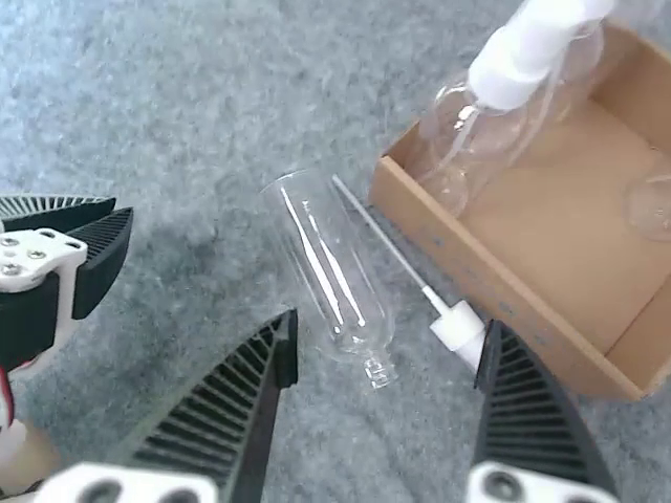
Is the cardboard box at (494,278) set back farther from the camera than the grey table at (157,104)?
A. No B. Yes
A
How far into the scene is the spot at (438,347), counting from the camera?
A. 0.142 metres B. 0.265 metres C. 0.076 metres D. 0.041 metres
B
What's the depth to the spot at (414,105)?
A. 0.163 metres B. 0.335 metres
B
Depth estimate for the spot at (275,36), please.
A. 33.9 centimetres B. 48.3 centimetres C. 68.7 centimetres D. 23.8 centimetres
A
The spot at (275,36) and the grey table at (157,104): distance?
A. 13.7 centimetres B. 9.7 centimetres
B
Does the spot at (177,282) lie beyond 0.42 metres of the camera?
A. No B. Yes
A
